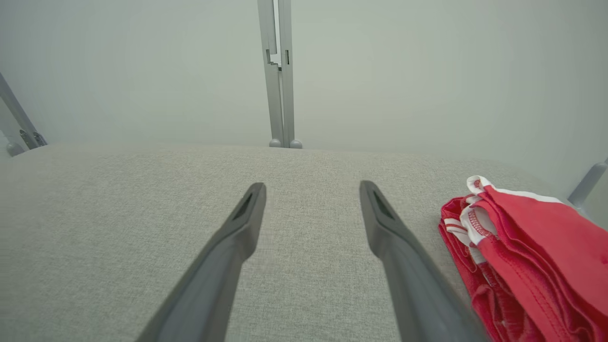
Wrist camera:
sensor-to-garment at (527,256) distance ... 6.3 inches.
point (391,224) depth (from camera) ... 3.3 inches.
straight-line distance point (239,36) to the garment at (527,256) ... 27.7 inches.
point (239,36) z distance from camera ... 24.5 inches.
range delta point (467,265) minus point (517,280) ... 2.8 inches.
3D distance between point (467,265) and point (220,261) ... 10.0 inches.
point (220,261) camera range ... 2.8 inches.
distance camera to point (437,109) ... 25.7 inches.
